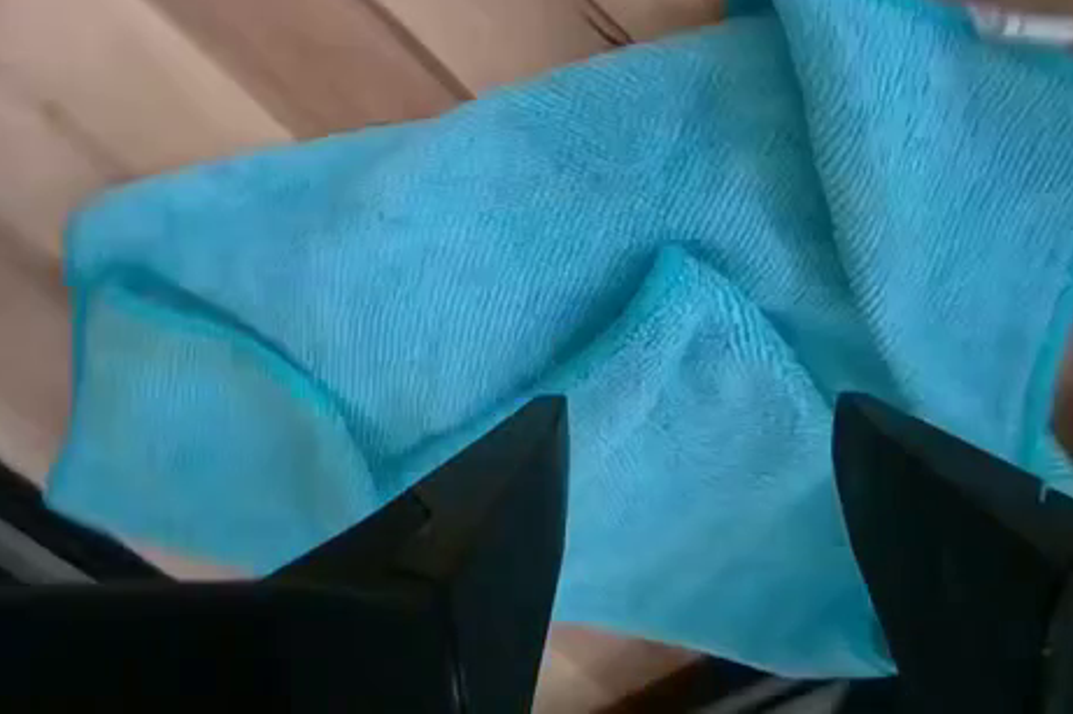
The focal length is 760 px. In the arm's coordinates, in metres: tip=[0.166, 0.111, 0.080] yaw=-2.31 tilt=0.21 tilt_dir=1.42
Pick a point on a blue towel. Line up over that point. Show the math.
Blue towel: pixel (627, 296)
Spot straight below the gripper: (744, 227)
Gap right in the picture ≈ -0.028 m
Gap up in the picture ≈ -0.020 m
Picture right, in the arm's axes = (cos(yaw), sin(yaw)) = (cos(-2.31), sin(-2.31)) = (-0.674, -0.739)
Picture up, in the arm's axes = (-sin(yaw), cos(yaw)) = (0.739, -0.674)
Move = gap right * picture right + gap up * picture up = -0.028 * (-0.674, -0.739) + (-0.020) * (0.739, -0.674) = (0.004, 0.034) m
New position = tip + move = (0.166, 0.111) + (0.004, 0.034) = (0.170, 0.145) m
Length of the move = sqrt(0.004^2 + 0.034^2) = 0.034 m
Lined up before the move (within 0.02 m)? 0.034 >= 0.02, so no
